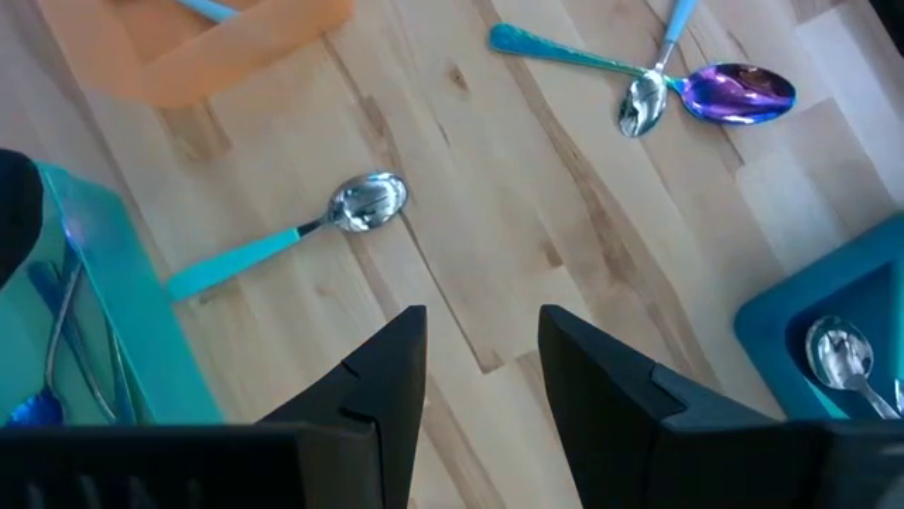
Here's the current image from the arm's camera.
Right now, the silver spoon at [841, 355] is 30.6 cm from the gripper tips.
From the fingertips, the distance to the teal handle at [238, 265] comes to 28.0 cm.
